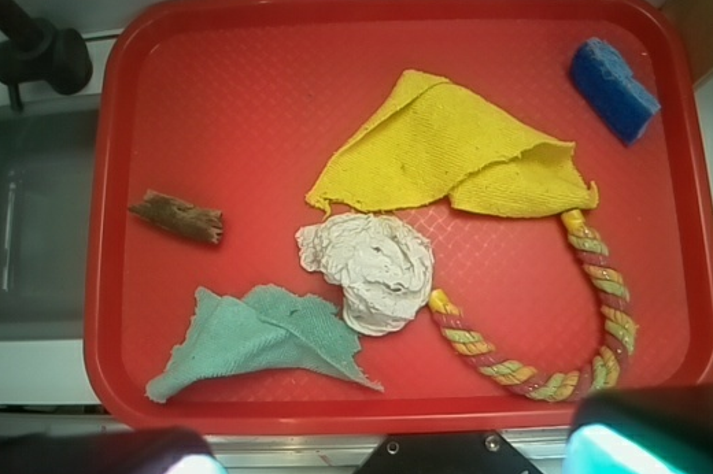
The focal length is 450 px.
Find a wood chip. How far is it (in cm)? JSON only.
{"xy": [180, 218], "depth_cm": 27.9}
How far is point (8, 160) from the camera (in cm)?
30.6
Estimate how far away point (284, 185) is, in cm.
29.6
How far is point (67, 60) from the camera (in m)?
0.29
